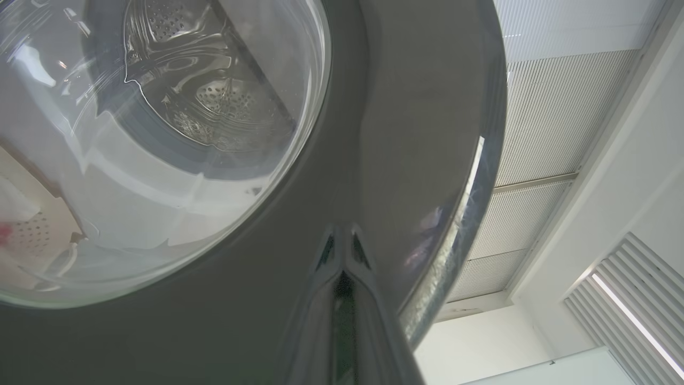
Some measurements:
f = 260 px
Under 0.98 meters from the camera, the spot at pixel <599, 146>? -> nope
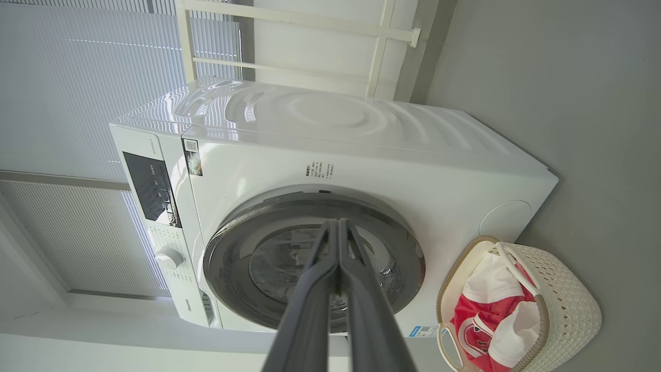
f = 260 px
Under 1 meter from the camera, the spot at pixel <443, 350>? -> yep
